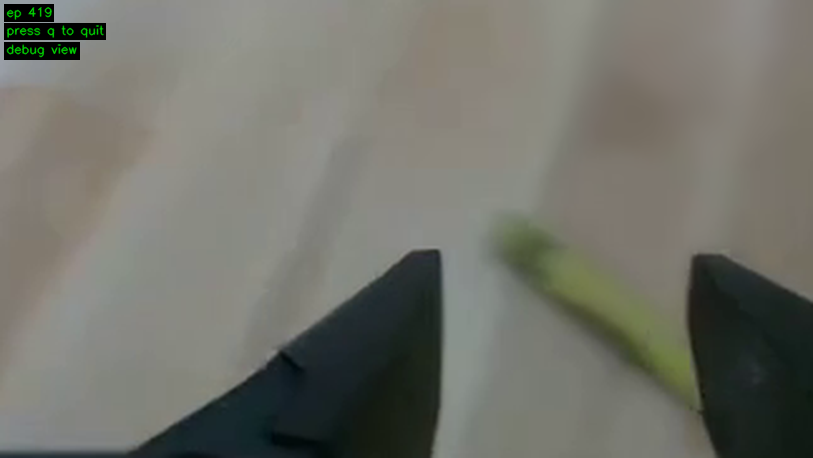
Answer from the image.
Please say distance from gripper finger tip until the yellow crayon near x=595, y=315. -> approx. 0.065 m
